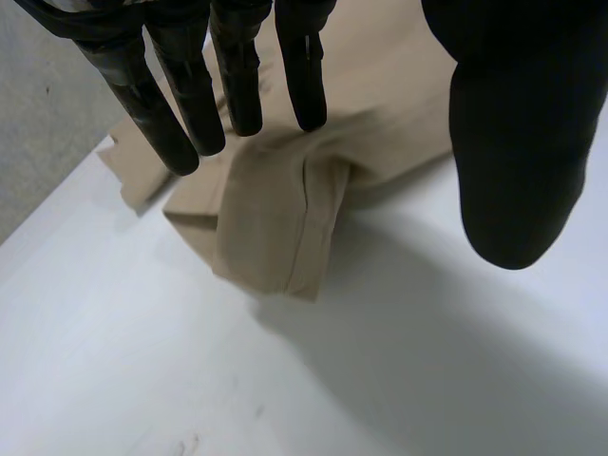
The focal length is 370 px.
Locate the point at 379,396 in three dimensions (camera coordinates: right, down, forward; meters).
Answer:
(0.040, 0.089, 0.199)

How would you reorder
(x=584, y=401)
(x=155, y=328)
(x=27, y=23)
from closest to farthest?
(x=584, y=401) < (x=155, y=328) < (x=27, y=23)

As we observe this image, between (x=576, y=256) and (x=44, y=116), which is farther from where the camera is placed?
(x=44, y=116)

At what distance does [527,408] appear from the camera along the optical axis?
0.565 ft

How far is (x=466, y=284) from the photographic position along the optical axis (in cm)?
21.2

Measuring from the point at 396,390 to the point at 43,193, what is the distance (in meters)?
0.615

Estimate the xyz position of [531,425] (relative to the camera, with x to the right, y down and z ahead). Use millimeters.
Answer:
(103, 88, 168)

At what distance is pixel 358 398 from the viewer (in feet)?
0.670

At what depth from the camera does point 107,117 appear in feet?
1.953

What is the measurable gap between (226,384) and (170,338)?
2.66 inches

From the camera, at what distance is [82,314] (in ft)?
1.124

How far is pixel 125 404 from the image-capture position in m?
0.270

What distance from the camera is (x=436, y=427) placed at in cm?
18.1

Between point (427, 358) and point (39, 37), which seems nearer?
point (427, 358)

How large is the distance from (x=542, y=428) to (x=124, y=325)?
0.978ft

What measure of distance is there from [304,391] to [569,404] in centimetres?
13.3

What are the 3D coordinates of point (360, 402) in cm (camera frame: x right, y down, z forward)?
(3.0, 9.4, 20.3)

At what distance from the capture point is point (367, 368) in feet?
0.687

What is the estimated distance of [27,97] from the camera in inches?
20.56

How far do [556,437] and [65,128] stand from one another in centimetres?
67.3

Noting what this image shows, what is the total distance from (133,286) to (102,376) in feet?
0.255

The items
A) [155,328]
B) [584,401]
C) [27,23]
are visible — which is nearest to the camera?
[584,401]

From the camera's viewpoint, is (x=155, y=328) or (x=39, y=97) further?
(x=39, y=97)
